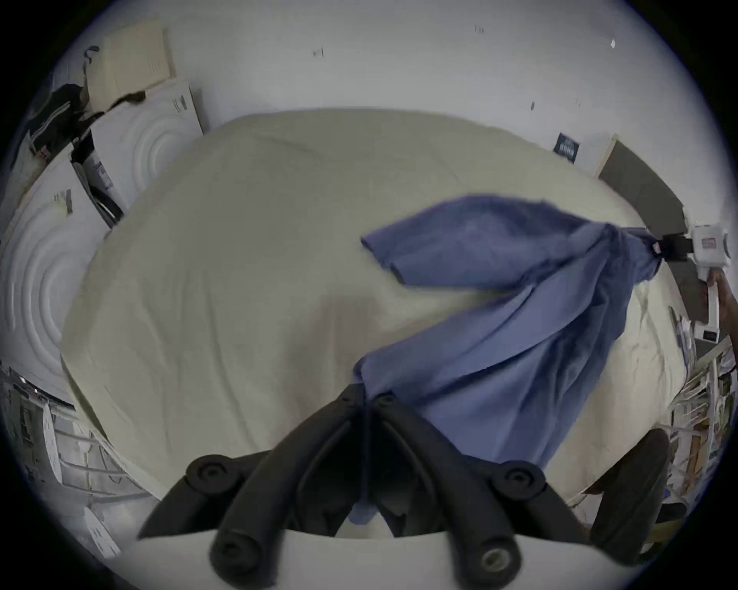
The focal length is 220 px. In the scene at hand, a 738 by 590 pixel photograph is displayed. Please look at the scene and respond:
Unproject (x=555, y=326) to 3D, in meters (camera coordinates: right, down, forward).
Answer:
(0.190, 0.031, 0.169)

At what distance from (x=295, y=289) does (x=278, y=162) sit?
29.9 cm

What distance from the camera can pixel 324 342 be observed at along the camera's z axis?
17.7 centimetres

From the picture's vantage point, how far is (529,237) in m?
0.234

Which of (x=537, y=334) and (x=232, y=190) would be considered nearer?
(x=537, y=334)

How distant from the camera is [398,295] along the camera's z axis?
0.200 meters

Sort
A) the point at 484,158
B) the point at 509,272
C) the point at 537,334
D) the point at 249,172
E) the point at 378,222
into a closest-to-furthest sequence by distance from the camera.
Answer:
the point at 537,334
the point at 509,272
the point at 378,222
the point at 249,172
the point at 484,158

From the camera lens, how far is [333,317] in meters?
0.188

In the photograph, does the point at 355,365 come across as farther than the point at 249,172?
No

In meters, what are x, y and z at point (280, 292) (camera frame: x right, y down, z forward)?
(-0.086, -0.004, 0.199)

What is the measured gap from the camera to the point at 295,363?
167 millimetres

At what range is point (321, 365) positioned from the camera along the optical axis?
0.548 ft

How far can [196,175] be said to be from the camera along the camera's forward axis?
348mm

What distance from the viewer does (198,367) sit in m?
0.157

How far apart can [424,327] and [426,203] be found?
0.176 m

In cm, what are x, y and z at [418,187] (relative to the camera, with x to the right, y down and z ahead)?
(7.2, -16.1, 29.2)

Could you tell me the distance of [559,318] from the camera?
0.173m

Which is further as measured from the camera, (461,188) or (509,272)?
(461,188)

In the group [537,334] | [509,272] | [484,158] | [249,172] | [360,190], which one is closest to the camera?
[537,334]

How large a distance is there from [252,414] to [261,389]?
0.90 inches

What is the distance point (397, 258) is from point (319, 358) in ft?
0.399

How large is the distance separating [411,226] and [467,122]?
2.654 ft

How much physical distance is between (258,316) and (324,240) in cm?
10.7
